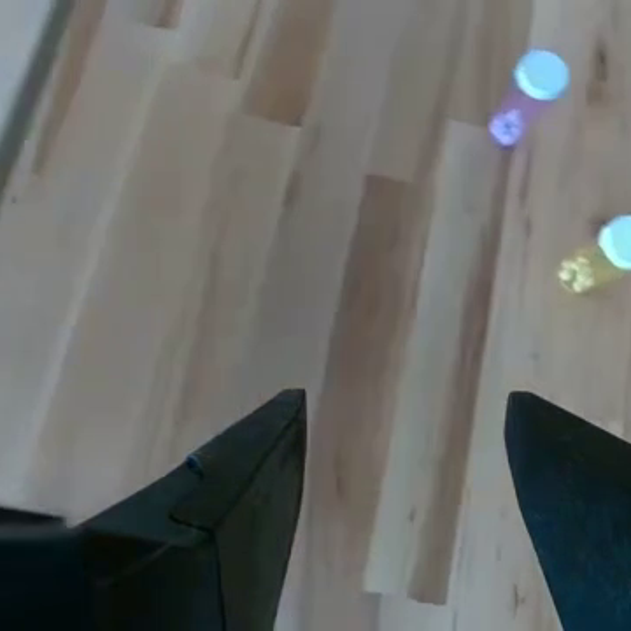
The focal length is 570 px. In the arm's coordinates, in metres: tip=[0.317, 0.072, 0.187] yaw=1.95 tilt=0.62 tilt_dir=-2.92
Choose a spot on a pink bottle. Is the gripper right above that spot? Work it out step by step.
Pink bottle: at (542, 76)
Going straight down, the gripper lands at: (343, 453)
Gap right in the image ≈ 0.101 m
Gap up in the image ≈ 0.193 m
Image right, in the arm's axes = (cos(yaw), sin(yaw)) = (cos(1.95), sin(1.95)) = (-0.370, 0.929)
Image up, in the arm's axes = (-sin(yaw), cos(yaw)) = (-0.929, -0.370)
Move = gap right × image right + gap up × image up = 0.101 × (-0.370, 0.929) + 0.193 × (-0.929, -0.370) = (-0.217, 0.022) m
Target = tip + move = (0.317, 0.072) + (-0.217, 0.022) = (0.100, 0.094) m
Length of the move = √((-0.217)² + 0.022²) = 0.218 m
Lined up (within 0.02 m)? 0.218 ≥ 0.02, so no
